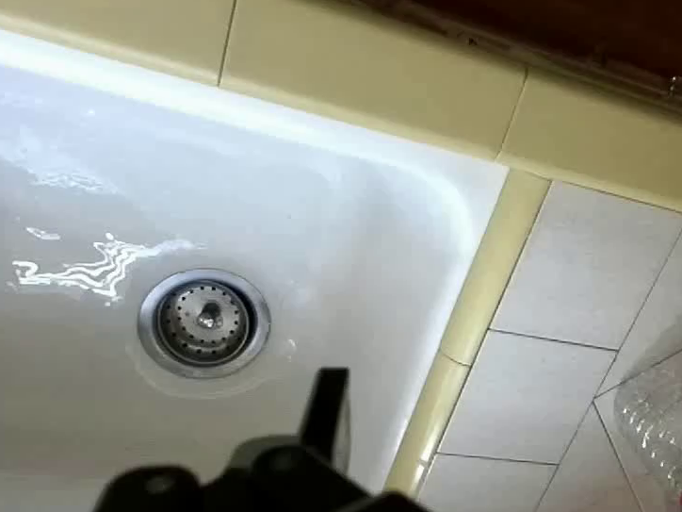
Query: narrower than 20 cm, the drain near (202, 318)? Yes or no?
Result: Yes.
